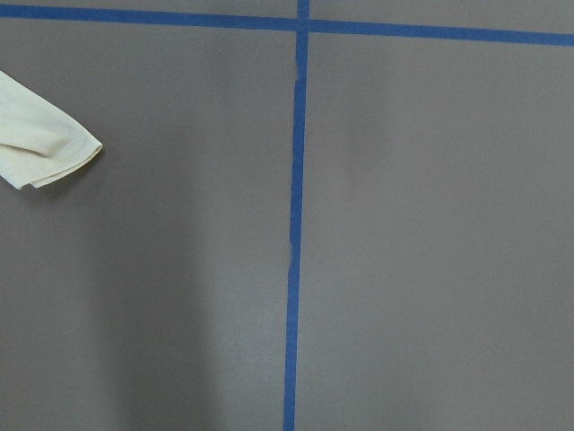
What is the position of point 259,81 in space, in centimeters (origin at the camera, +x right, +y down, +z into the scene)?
(-2.4, -11.0, 34.3)

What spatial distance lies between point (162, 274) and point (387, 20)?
11.20 inches

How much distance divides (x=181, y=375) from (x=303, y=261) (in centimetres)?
14.5

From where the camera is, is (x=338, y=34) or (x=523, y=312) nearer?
(x=338, y=34)

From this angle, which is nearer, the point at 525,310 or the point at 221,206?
the point at 221,206

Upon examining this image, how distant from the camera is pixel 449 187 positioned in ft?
1.179

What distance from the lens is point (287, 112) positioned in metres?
0.346

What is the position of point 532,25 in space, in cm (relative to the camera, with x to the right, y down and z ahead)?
(20.8, -16.1, 35.2)

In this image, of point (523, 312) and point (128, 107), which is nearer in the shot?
point (128, 107)

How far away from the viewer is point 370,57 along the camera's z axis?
34.7cm

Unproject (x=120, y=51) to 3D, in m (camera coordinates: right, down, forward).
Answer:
(-0.136, -0.132, 0.336)

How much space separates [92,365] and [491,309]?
1.156ft

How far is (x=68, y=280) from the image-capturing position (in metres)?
0.347

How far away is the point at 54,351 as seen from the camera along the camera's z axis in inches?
13.83

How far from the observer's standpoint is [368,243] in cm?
35.9

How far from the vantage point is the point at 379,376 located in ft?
1.212

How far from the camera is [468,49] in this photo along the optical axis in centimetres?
35.1

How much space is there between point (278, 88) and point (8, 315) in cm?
29.6

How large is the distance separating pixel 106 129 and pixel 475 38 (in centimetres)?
31.8

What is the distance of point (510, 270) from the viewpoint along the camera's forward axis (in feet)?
1.209

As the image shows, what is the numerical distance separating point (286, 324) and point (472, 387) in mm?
179
